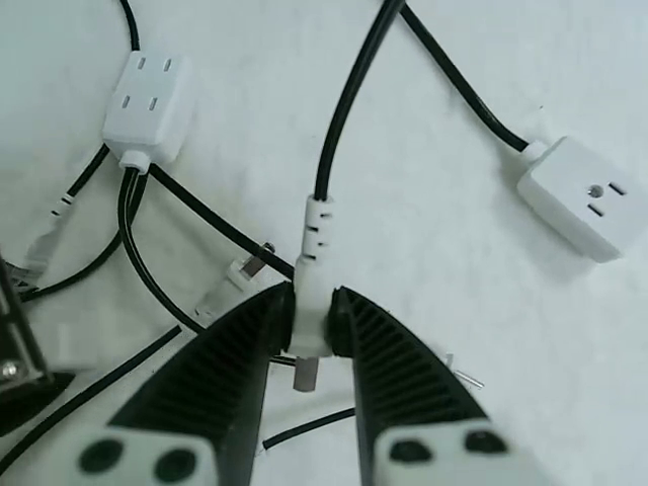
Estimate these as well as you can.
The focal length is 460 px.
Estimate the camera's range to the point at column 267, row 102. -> approx. 21.3 centimeters
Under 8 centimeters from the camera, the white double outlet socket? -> no
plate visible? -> no
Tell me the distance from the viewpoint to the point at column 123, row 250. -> approx. 20.9 centimeters
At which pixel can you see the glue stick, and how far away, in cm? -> I can't find the glue stick in this picture.
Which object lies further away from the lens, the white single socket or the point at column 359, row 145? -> the point at column 359, row 145
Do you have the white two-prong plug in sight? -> yes
